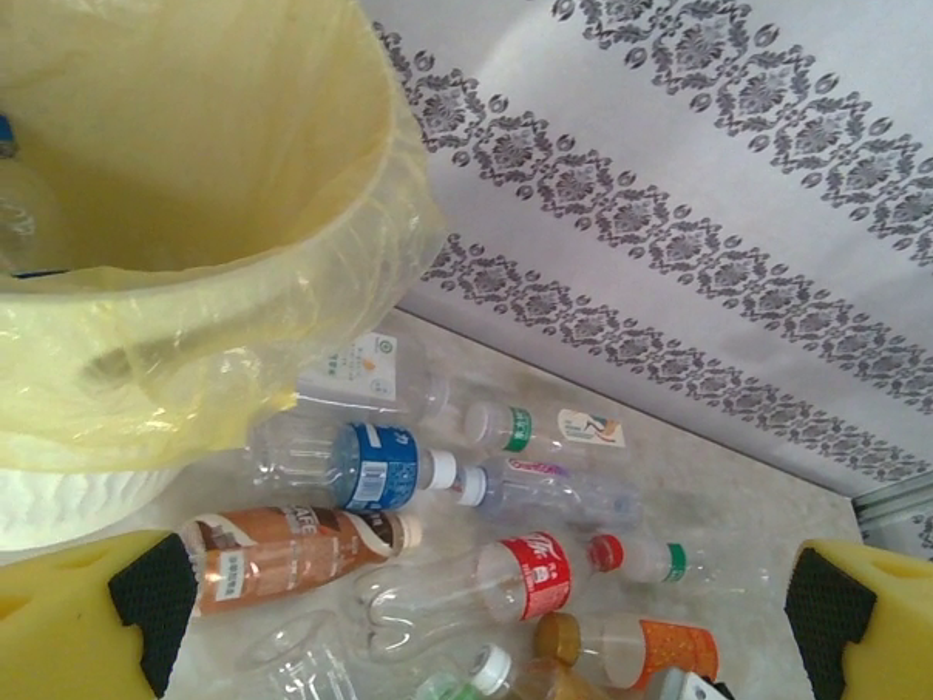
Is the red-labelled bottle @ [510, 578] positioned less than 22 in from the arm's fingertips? yes
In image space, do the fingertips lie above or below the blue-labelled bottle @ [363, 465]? The fingertips appear below the blue-labelled bottle @ [363, 465] in the photo.
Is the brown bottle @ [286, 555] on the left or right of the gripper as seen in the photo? Left, as far as I can tell.
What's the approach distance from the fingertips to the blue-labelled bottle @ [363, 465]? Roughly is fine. Roughly 0.27 m.
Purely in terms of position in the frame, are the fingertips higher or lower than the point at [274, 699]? In the frame, the fingertips appear higher than the point at [274, 699].
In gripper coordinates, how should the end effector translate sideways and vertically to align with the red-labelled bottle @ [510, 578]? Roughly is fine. Shift 0.02 m right and 0.28 m down.
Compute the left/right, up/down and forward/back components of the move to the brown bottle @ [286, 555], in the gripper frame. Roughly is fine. Move the gripper 0.12 m left, 0.21 m down and 0.21 m forward.
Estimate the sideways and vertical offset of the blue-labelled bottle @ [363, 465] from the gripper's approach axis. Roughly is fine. You'd move 0.09 m left and 0.19 m down.
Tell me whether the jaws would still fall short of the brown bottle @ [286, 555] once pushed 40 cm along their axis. no
